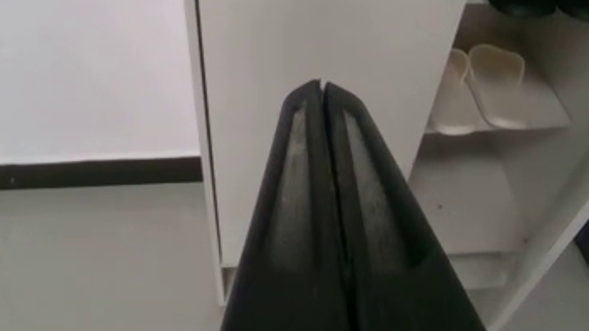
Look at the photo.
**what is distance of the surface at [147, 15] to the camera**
about 73.7 cm

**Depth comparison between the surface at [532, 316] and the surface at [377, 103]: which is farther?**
the surface at [532, 316]

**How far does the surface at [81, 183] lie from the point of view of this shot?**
about 98.0 cm

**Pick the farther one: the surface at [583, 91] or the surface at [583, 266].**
the surface at [583, 266]

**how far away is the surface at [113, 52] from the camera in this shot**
about 78.0 cm

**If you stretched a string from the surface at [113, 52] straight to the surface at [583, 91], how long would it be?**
about 62.6 cm

